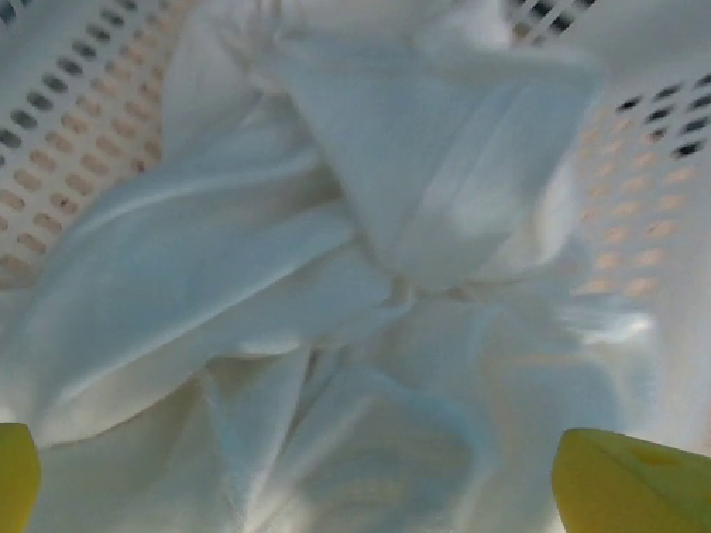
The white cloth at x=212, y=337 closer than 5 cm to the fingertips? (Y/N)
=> Y
